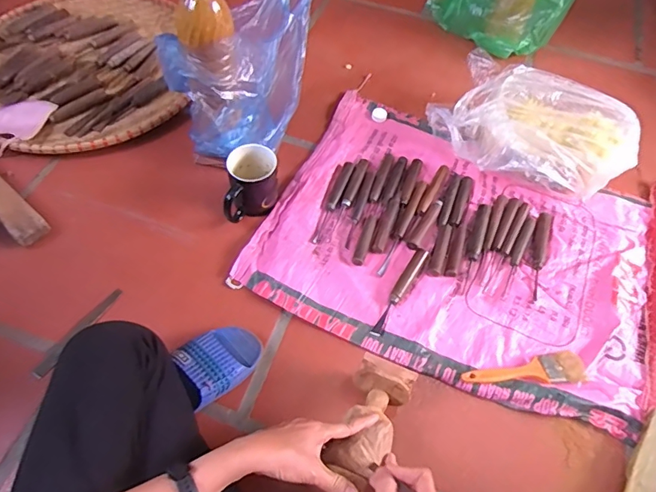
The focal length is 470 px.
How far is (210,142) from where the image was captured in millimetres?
820

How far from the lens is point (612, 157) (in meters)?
0.835

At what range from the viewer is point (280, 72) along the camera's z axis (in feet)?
2.844

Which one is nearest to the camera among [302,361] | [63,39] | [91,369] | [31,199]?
[91,369]

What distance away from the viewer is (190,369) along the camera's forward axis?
60.9 centimetres

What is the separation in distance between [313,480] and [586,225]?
2.085 ft

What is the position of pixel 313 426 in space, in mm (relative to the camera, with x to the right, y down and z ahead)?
(-16, 202, 526)

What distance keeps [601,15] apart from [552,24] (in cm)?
27.9

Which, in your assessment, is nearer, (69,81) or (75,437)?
(75,437)

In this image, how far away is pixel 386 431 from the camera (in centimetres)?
57.3

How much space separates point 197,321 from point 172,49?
1.427ft

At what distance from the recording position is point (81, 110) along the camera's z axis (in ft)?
2.910

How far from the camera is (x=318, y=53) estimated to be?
103.0 cm

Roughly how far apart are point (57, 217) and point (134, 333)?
34.7 cm

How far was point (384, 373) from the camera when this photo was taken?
1.995 feet

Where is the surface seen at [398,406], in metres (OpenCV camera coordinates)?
(0.097, 0.220, 0.645)

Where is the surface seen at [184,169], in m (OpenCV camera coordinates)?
(-0.261, -0.139, 0.850)

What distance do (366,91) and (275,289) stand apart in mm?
505

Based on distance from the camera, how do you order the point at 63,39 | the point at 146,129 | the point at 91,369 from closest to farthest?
the point at 91,369, the point at 146,129, the point at 63,39

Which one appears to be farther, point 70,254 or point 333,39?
point 333,39

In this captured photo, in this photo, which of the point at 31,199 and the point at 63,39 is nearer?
the point at 31,199

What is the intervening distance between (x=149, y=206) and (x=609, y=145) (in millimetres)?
809

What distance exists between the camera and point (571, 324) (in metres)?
0.726
